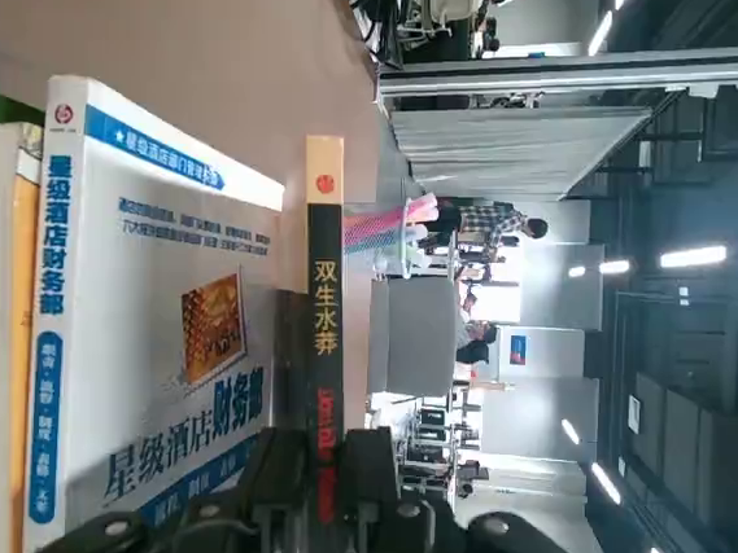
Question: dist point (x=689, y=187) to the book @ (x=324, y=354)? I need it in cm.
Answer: Straight line: 558.6 cm.

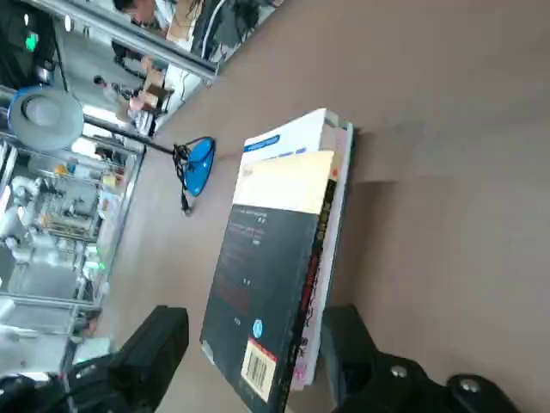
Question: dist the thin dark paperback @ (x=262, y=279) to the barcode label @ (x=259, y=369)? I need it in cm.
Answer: Straight line: 7.0 cm.

